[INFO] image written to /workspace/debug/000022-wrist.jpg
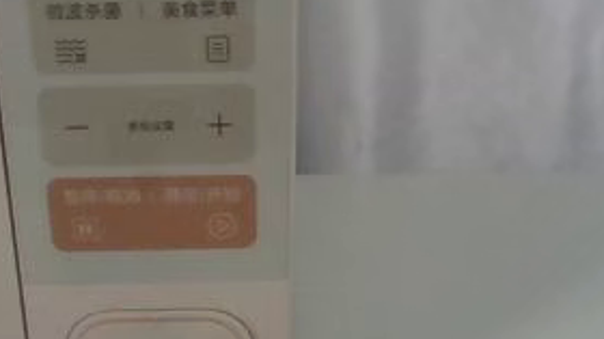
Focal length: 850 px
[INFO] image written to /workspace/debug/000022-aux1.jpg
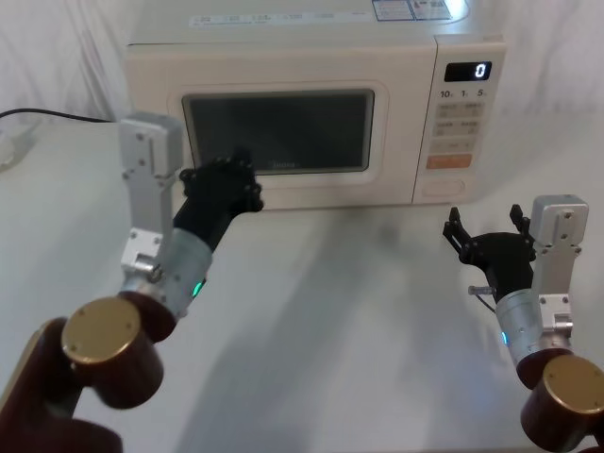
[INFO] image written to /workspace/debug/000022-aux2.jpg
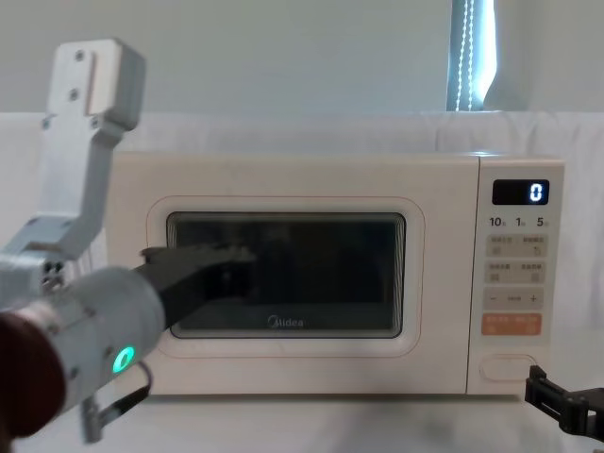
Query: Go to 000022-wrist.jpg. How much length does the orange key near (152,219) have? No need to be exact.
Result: 59mm or so.
